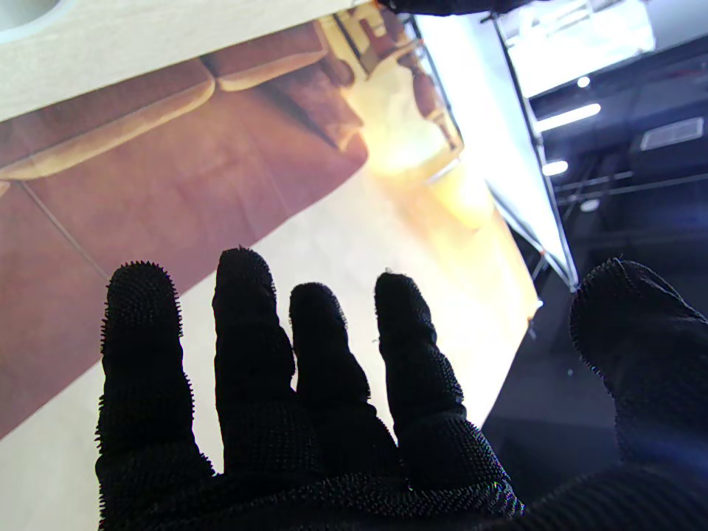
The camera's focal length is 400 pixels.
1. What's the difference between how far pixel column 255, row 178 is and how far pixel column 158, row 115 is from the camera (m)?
approximately 0.111 meters
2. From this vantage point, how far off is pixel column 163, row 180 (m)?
approximately 0.743 meters
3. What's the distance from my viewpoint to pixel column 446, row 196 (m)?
approximately 1.181 meters
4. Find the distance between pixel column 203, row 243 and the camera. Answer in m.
approximately 0.795 meters
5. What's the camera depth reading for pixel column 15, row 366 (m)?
approximately 0.627 meters
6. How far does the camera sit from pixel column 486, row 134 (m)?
approximately 1.311 meters
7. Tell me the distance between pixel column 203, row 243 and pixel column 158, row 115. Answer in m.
approximately 0.238 meters
